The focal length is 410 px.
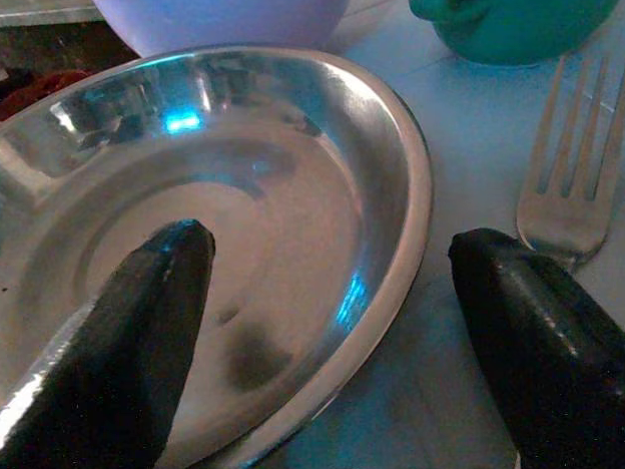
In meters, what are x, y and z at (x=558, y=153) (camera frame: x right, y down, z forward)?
(0.072, -0.024, 0.119)

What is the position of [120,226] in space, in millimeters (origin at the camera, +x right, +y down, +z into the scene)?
(-73, -3, 154)

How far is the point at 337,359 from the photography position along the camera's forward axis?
7.0 cm

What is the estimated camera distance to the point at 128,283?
0.068 meters

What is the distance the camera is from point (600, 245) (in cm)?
9.8

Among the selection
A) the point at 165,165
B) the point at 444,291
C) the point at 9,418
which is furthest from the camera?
the point at 165,165

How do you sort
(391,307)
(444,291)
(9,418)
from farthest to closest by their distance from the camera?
1. (444,291)
2. (391,307)
3. (9,418)

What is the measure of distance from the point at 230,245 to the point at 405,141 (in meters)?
0.065

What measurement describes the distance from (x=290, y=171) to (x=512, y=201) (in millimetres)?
73

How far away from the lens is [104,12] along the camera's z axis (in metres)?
0.183

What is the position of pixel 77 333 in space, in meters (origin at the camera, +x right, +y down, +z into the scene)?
(-0.035, 0.015, 0.060)

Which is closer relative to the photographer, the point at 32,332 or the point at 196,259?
the point at 196,259

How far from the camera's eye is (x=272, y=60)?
5.90 inches

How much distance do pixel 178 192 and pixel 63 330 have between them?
104 mm

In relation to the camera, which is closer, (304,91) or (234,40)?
(304,91)

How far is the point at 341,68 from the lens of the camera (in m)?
0.132

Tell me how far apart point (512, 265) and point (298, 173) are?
8.7 cm

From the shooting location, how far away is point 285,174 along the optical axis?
14.7 centimetres

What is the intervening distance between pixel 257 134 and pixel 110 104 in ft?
0.213

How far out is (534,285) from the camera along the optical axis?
2.67 inches

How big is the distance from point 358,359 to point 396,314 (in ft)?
0.034

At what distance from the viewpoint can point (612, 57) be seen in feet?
0.491

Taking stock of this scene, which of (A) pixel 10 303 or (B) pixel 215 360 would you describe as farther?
(A) pixel 10 303
